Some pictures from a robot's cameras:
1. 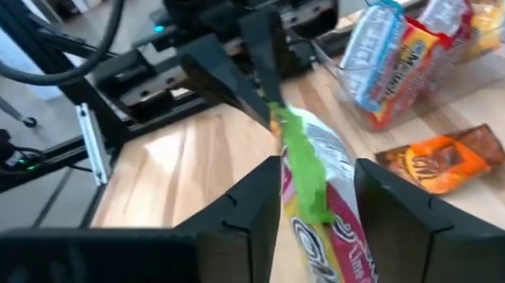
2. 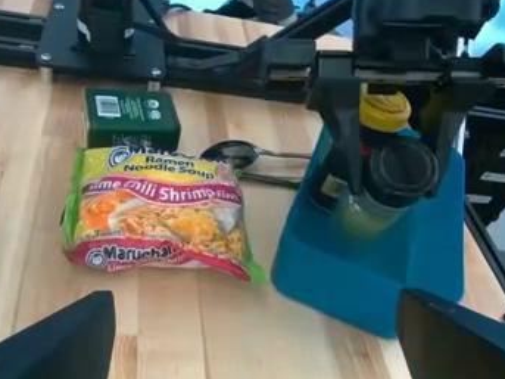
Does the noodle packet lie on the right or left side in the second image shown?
left

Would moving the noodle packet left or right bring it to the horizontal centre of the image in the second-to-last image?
left

